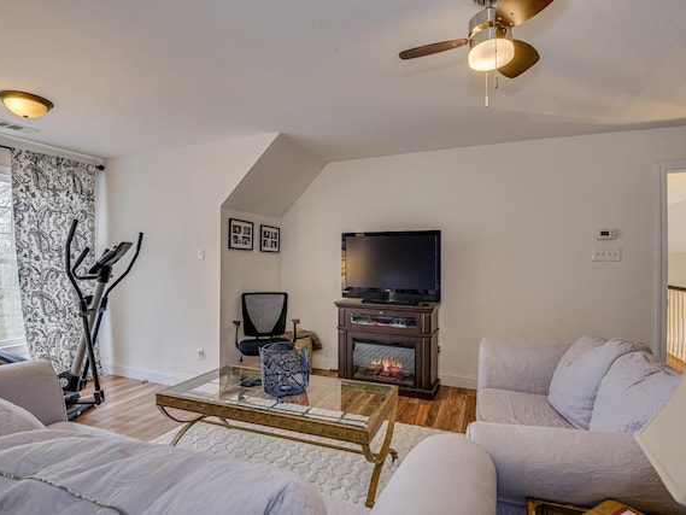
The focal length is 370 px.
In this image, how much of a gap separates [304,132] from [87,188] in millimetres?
2537

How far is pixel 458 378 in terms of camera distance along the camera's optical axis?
3.68 m

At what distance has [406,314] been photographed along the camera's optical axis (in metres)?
3.43

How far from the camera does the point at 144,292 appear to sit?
389 cm

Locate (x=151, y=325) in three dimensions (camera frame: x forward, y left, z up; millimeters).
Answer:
(3855, 2030, -714)

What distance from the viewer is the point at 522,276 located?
3.50 m

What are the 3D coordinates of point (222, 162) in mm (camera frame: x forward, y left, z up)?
(3510, 1161, 917)

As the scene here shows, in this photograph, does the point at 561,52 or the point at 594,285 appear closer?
the point at 561,52

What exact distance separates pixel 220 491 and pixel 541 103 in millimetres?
3009

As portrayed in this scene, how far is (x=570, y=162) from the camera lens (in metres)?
3.34

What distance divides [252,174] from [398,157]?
5.09ft

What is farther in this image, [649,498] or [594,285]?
[594,285]

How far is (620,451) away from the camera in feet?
3.64

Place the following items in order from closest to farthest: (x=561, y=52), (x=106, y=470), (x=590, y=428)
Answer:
(x=106, y=470) → (x=590, y=428) → (x=561, y=52)

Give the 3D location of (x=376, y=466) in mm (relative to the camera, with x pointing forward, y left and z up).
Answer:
(1962, -181, -1120)

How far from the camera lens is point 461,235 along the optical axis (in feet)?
12.1

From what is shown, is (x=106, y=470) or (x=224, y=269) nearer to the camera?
(x=106, y=470)

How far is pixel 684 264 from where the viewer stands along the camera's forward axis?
18.8ft

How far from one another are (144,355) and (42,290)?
44.3 inches

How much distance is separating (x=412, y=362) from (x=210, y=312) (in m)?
2.02

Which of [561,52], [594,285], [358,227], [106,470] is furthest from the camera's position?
[358,227]

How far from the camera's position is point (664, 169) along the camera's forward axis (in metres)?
3.09

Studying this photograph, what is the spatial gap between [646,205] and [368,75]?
2697 millimetres
